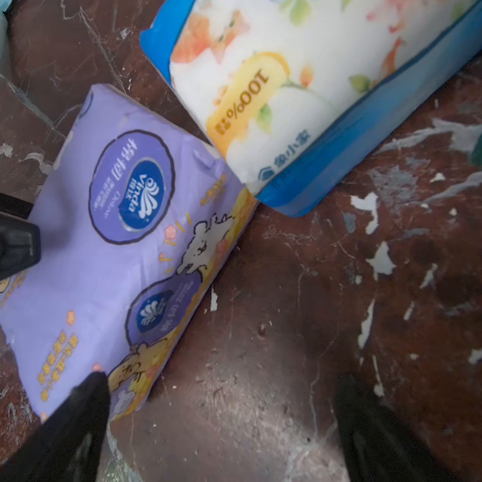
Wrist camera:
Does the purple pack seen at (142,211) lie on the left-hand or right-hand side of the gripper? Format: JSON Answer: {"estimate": "left"}
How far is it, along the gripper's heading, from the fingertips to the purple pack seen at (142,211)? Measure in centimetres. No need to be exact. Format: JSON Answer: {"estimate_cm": 5}
